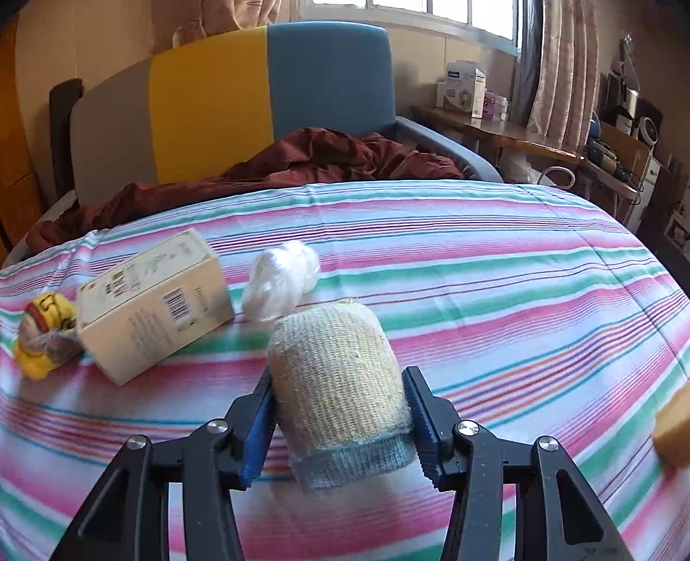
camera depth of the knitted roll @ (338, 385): 8.9 centimeters
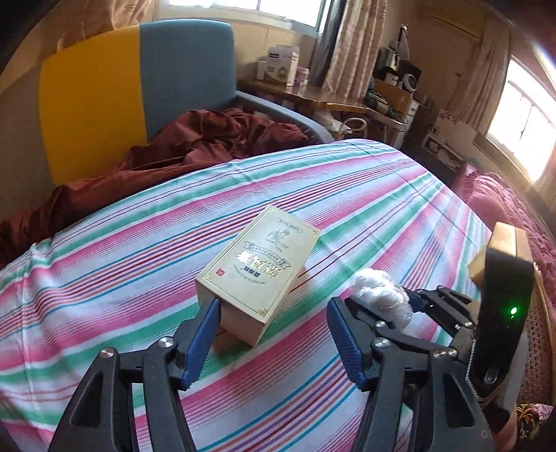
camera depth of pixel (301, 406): 12.0 centimeters
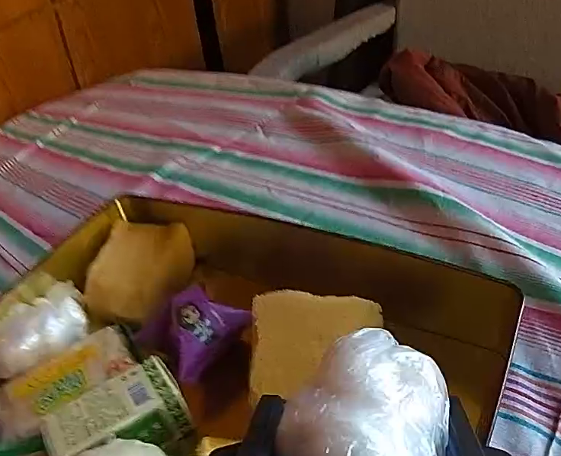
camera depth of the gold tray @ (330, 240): 24.3 centimeters
